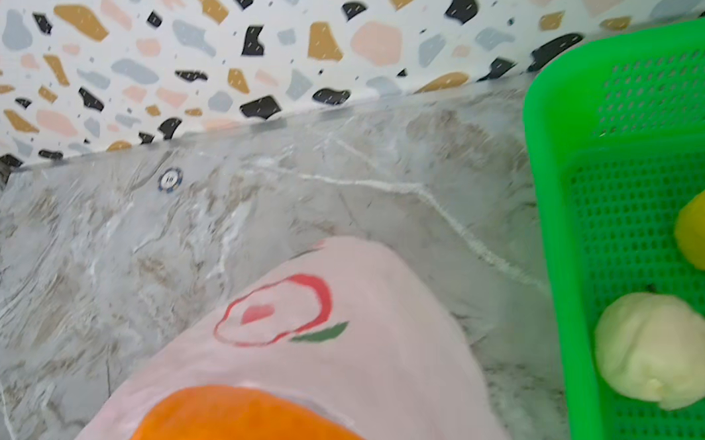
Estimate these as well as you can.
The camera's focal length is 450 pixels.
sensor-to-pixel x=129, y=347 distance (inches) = 18.9
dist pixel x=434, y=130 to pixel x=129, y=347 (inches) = 16.8
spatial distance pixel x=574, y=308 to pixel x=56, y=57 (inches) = 25.0
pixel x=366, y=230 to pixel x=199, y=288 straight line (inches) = 8.0
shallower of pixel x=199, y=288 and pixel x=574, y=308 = pixel x=574, y=308
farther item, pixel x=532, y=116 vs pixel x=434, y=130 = pixel x=434, y=130
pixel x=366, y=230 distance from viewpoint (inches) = 19.6
